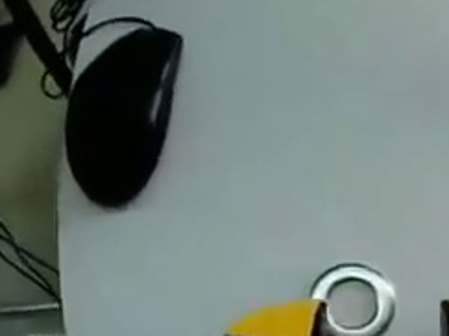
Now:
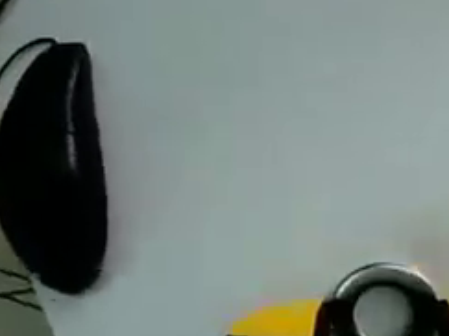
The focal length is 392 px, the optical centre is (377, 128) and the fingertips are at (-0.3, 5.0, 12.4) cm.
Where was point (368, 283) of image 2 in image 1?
[344, 278]
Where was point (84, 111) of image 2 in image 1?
[171, 83]
